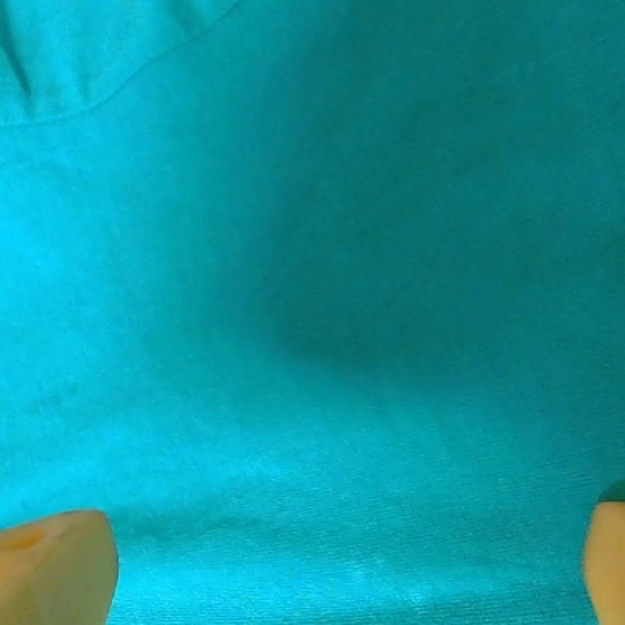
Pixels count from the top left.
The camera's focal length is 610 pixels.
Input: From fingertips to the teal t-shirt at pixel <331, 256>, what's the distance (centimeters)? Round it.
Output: about 5 centimeters
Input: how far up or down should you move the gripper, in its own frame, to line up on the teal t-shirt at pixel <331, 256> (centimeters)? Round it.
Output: up 3 centimeters
